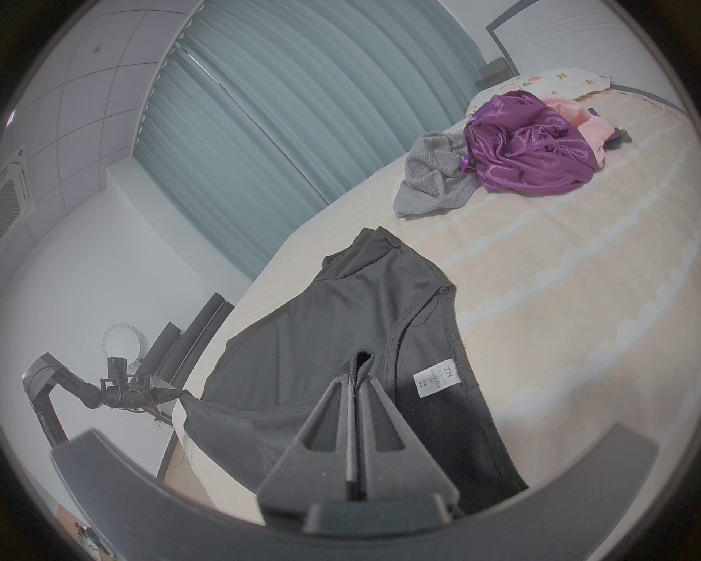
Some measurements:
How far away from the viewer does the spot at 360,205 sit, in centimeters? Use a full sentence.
The spot at 360,205 lies at roughly 65.9 centimeters from the camera.
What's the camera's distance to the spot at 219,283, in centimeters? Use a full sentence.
Seen from the camera, the spot at 219,283 lies at a depth of 212.5 centimeters.
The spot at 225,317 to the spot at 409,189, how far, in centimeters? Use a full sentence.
The spot at 225,317 and the spot at 409,189 are 235.5 centimeters apart.
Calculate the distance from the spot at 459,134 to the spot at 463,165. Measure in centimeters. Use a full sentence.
A straight line from the spot at 459,134 to the spot at 463,165 would be 9.9 centimeters long.
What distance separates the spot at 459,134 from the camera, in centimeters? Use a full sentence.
From where the picture was taken, the spot at 459,134 is about 26.6 centimeters away.
